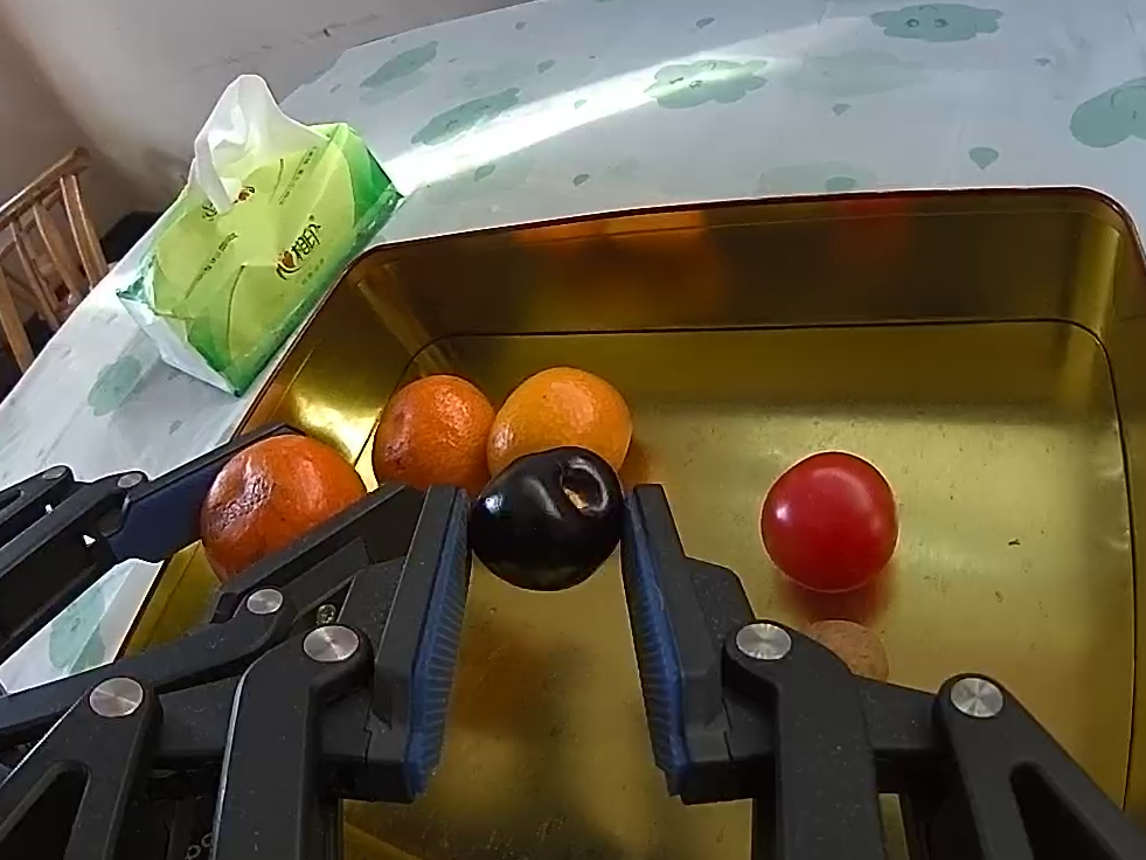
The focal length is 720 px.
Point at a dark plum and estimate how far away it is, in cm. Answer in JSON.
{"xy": [547, 517], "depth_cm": 11.1}
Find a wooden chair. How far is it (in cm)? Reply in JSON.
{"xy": [36, 254], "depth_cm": 107.5}
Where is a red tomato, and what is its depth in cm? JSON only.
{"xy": [827, 522], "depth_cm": 13.8}
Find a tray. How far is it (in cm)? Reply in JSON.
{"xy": [1123, 370], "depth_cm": 13.3}
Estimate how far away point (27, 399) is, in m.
0.432
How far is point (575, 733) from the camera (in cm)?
15.1
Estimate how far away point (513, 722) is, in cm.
15.8
